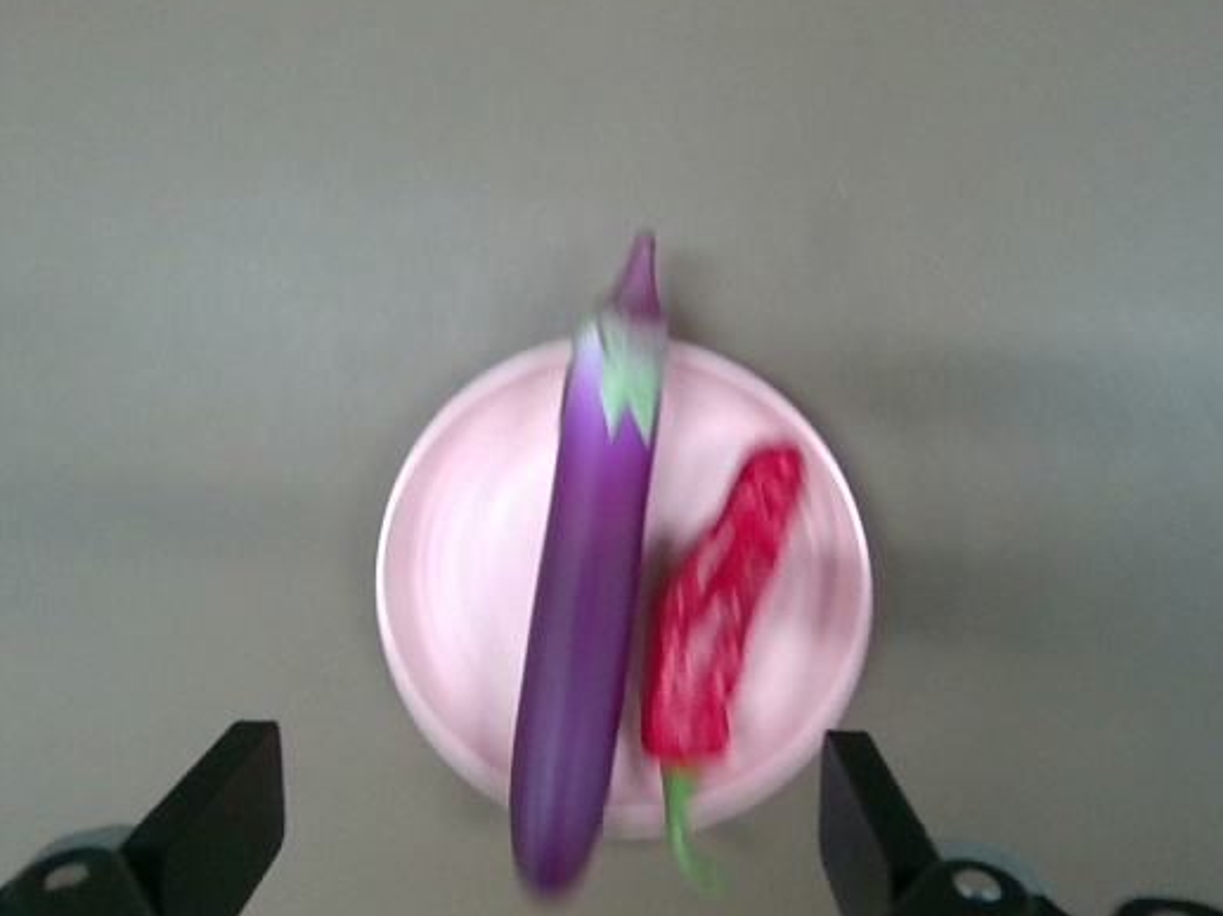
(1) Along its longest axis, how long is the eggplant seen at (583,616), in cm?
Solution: 26.1
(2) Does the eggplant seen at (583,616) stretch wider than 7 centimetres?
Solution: No.
